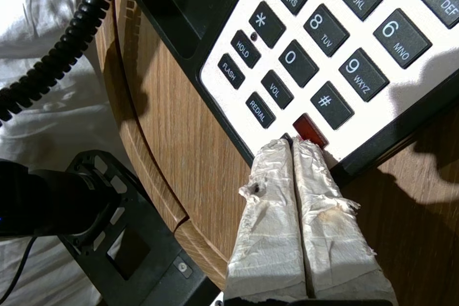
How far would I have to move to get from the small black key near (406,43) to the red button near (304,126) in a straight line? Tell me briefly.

About 4.9 cm, straight-line.

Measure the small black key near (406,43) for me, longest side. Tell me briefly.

Looks like 1.7 cm.

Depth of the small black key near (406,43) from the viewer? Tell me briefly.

About 10.7 cm.

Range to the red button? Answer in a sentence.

That's 13.6 cm.

